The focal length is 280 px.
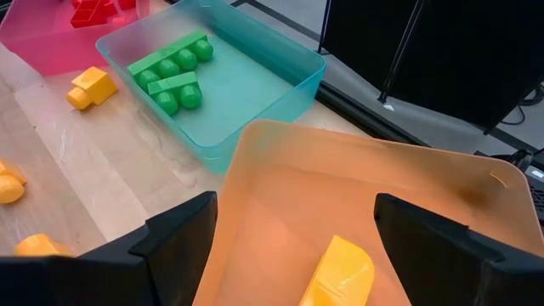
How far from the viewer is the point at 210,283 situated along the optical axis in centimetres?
24.1

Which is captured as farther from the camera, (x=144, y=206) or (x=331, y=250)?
(x=144, y=206)

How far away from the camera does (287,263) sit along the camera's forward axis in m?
0.262

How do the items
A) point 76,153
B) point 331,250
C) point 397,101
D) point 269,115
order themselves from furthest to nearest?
point 397,101 → point 76,153 → point 269,115 → point 331,250

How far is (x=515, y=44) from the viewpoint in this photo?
41.49 inches

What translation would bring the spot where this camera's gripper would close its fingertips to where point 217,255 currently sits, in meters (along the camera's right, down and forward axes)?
(-0.061, 0.072, 0.135)

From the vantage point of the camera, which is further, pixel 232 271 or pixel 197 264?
pixel 232 271

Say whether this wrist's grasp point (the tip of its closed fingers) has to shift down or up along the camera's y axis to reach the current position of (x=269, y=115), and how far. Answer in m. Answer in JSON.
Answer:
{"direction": "up", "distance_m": 0.061}

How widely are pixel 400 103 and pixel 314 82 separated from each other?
53.65 inches

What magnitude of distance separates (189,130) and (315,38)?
5.651 ft

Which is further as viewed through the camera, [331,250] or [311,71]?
[311,71]

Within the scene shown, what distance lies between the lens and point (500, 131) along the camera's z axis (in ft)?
4.569

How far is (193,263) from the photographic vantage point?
3.23 inches

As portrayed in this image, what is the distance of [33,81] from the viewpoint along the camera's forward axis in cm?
41.7

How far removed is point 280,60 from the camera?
0.388 m

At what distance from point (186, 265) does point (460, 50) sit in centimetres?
144.3

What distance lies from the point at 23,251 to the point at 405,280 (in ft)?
1.040

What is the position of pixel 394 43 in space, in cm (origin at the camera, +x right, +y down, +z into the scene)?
(58.2, -53.0, 131.0)

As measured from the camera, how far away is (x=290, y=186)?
30.8cm

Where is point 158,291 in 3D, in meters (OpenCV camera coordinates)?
(-0.027, 0.032, 0.063)

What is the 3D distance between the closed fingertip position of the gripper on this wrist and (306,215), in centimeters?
18.7

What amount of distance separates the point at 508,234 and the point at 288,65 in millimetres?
304

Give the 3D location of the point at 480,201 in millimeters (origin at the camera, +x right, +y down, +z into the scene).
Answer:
(210, 47, 276)

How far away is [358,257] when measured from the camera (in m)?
0.199

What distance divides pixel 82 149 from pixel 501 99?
5.134 feet

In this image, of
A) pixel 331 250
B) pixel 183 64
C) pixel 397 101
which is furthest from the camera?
pixel 397 101

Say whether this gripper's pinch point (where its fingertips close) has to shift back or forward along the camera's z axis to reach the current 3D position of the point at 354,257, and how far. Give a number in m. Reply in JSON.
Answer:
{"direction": "forward", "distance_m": 0.090}
